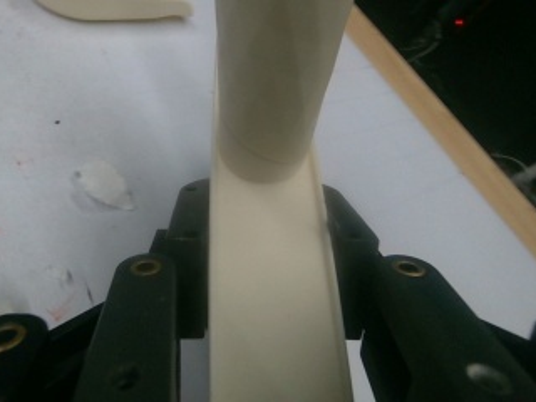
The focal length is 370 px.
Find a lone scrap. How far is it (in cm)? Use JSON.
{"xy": [99, 183], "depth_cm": 17.2}
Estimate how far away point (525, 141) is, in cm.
130.5
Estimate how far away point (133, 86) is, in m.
0.21
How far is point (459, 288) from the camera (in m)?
0.22
